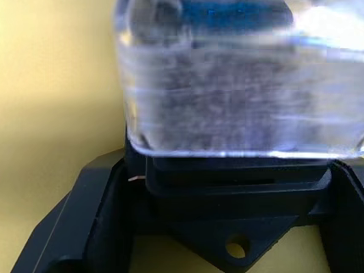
What depth does the camera see the black fuse box at <226, 220> at? Tell me briefly.

Estimated at 3.1 in.

whether the surface at <240, 114> is farther from the viewer than the surface at <186, 251>
(yes/no)

no

how far is the black fuse box at <226, 220> from the surface at <129, 215> in real life
Tell me briefly.

Close to 0.9 in.

How much distance separates the camera from the surface at <282, 145>? Tell me briefly.

I'd estimate 2.4 in.

Quick one: depth of the surface at <129, 215>? Tell me briefly.

It's roughly 3.1 in from the lens.

